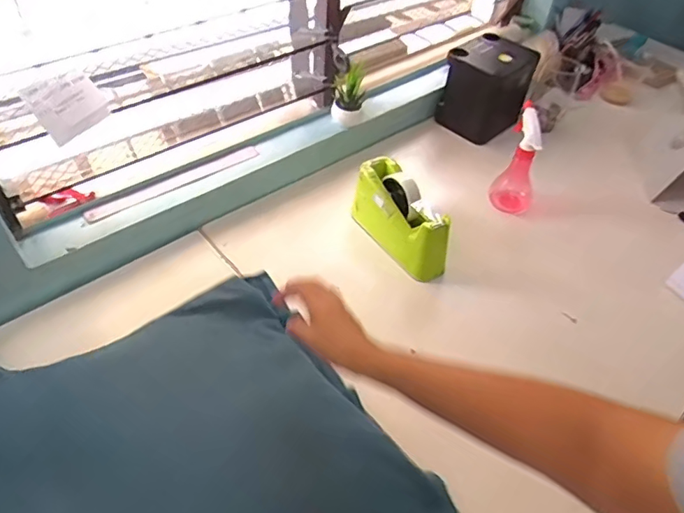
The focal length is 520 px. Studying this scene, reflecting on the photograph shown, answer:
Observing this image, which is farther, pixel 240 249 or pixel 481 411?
pixel 240 249

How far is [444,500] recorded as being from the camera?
22.48 inches

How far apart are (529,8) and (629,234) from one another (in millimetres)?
654

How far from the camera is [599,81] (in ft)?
4.00

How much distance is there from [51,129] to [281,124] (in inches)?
18.16

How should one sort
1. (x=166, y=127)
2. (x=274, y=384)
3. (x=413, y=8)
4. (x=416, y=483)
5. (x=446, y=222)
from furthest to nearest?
(x=413, y=8) > (x=166, y=127) > (x=446, y=222) > (x=274, y=384) > (x=416, y=483)

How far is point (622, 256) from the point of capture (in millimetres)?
954

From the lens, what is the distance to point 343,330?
511 millimetres

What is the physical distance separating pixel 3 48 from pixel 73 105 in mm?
394

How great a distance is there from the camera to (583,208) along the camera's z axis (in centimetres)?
97.3

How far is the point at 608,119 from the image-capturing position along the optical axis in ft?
3.77

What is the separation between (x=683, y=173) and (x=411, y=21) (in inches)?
26.82

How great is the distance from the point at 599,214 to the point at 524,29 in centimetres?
49.4

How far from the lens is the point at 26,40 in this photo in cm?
83.9

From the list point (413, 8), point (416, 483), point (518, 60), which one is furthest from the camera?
point (413, 8)

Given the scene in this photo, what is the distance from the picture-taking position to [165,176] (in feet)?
2.84

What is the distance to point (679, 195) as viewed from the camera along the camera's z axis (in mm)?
977

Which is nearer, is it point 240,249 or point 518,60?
point 240,249

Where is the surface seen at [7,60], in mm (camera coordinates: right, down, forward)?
(-563, -329, 849)

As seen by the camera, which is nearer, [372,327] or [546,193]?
[372,327]

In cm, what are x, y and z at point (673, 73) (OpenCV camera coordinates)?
(72.9, -40.2, 117.2)

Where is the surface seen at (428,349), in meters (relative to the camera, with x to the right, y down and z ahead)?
(0.135, 0.147, 0.821)

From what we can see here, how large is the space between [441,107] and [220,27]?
50.0 centimetres
